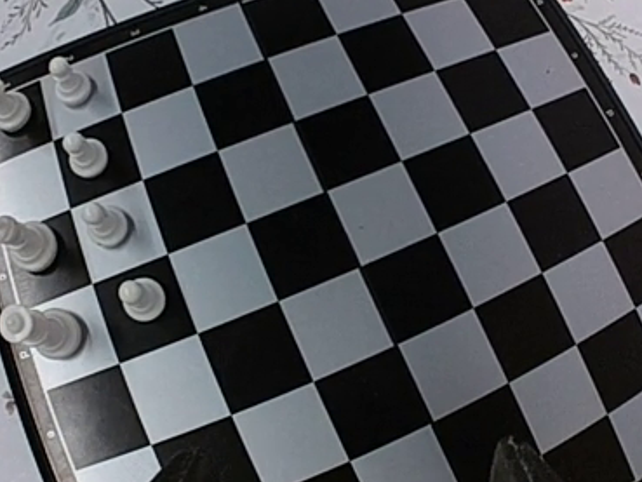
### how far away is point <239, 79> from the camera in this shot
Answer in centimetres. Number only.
23.4

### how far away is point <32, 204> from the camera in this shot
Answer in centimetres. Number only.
21.8

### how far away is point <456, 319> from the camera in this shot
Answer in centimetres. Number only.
21.4

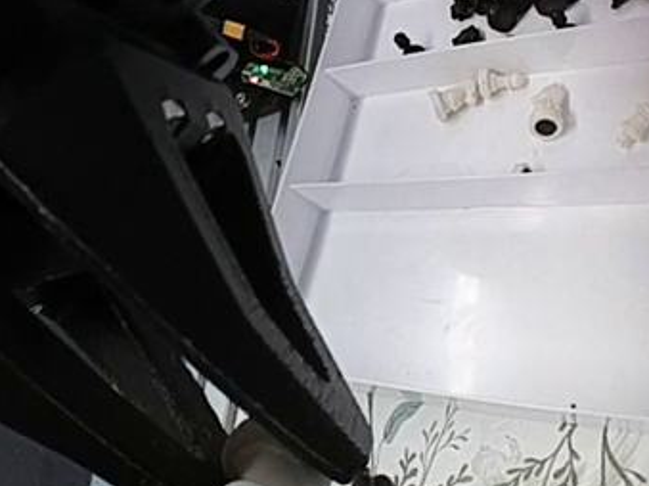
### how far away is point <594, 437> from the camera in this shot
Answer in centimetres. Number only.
24.9

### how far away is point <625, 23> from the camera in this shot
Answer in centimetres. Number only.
28.2

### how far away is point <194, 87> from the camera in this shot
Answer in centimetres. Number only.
11.0

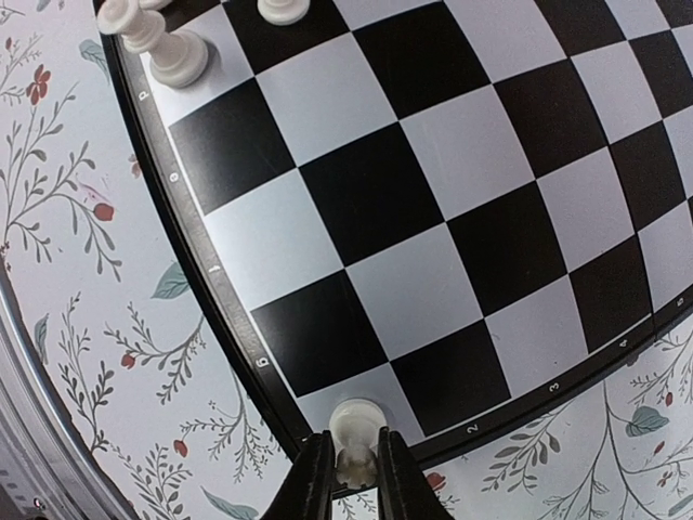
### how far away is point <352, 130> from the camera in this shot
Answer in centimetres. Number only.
10.0

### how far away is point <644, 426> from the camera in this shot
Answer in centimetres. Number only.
12.6

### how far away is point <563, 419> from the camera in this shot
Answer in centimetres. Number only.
12.6

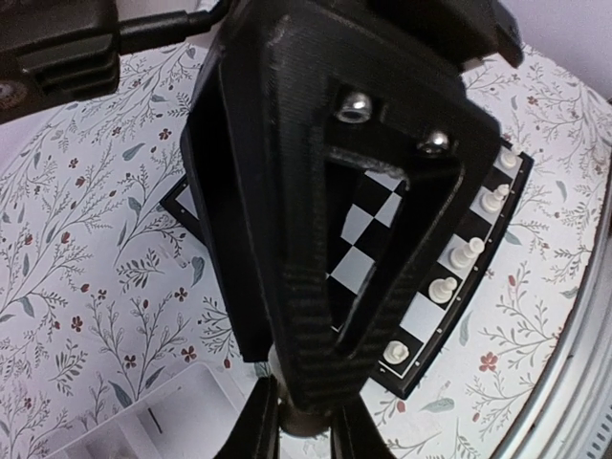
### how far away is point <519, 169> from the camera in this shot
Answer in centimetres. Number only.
28.6

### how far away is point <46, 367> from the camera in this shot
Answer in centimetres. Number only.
25.3

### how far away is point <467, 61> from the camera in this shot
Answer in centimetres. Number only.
6.4

